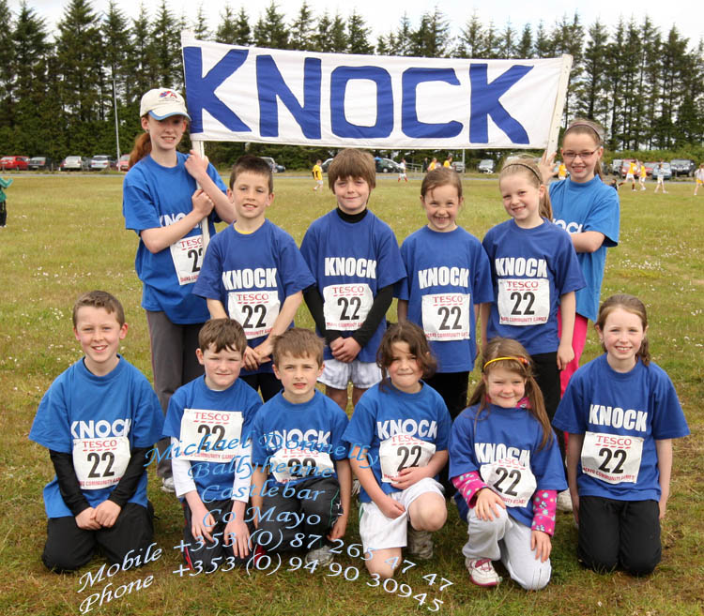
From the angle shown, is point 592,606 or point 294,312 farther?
point 294,312

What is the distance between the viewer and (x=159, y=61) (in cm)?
6062

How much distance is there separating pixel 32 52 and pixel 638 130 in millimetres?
58450

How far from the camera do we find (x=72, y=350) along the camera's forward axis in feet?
23.9

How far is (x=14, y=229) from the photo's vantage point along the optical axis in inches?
656

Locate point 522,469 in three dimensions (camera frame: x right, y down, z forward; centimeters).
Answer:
(88, 83, 343)

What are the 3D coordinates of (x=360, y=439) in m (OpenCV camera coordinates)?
(0.05, 0.70, 3.55)

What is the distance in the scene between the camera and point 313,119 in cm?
455

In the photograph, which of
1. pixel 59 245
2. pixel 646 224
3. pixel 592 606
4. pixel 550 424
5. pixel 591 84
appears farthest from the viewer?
pixel 591 84

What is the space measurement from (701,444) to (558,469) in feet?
7.03

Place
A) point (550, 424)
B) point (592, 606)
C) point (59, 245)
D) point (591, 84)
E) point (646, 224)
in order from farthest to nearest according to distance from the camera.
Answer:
point (591, 84), point (646, 224), point (59, 245), point (550, 424), point (592, 606)

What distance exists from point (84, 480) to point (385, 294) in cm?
196

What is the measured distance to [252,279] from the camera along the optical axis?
12.7 ft

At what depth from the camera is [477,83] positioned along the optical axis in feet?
15.1

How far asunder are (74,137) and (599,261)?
208 ft

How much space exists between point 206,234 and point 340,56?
153cm

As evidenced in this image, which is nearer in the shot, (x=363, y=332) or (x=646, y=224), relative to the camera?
(x=363, y=332)

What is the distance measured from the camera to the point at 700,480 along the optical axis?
4367mm

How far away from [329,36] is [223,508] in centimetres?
6689

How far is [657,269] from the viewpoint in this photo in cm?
1231

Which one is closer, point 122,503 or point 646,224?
point 122,503

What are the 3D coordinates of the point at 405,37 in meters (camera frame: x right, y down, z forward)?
(5.40, -27.60, 67.62)

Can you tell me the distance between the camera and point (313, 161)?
57.1 meters
